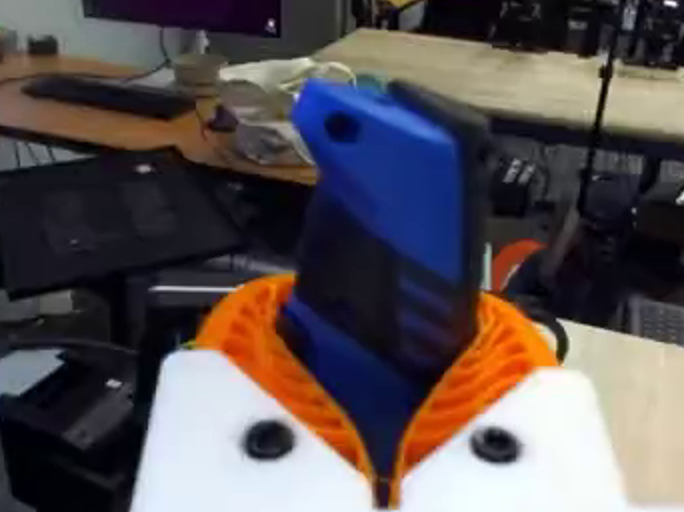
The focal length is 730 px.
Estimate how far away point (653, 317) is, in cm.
111.2
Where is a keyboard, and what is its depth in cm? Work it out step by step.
Location: (149, 103)
Endpoints: (29, 84), (193, 108)
Span in the image = sqrt((193 - 29)^2 + (108 - 84)^2) = 166 px
Actual span ≈ 38.7 cm
Distance from the camera = focal length * actual span / span in the image = 730 * 38.7 / 166 = 170.2 cm
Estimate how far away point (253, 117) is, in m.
1.38
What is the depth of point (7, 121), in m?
1.50
